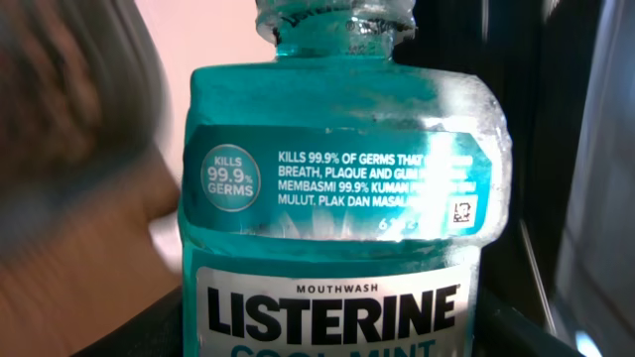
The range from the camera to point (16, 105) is 38.5 cm.
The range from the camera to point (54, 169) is 41.4 cm.
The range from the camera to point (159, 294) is 55.4 cm.
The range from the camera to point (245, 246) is 6.2 cm.
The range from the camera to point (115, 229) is 48.9 cm.
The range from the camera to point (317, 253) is 6.1 cm.
